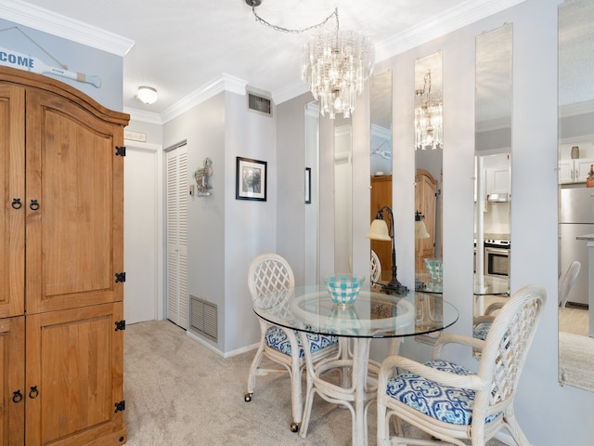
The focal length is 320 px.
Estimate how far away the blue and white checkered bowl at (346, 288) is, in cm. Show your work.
Opposite edges: (324, 280), (364, 280)
True span ≈ 23.6 cm
Span in pixels = 364 - 324 = 40 px
Depth = focal length · true span / span in pixels = 320 · 23.6 / 40 = 188.8 cm
